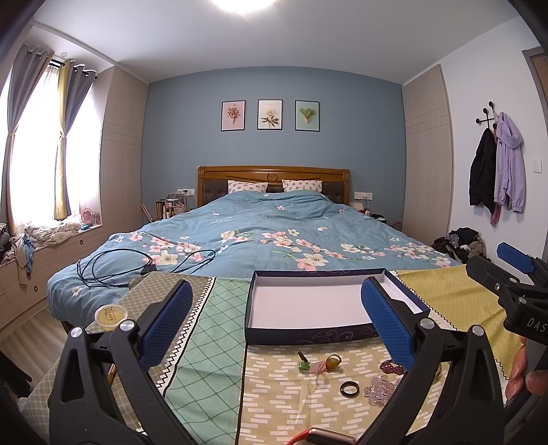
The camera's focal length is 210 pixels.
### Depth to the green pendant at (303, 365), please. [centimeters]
It's 20.7 centimeters away.

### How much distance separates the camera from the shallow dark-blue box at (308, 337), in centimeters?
It's about 25.3 centimeters away.

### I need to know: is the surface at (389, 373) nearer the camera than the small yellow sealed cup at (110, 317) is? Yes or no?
yes

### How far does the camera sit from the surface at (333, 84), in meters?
Somewhere near 2.239 meters.

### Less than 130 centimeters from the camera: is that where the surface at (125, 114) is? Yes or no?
no

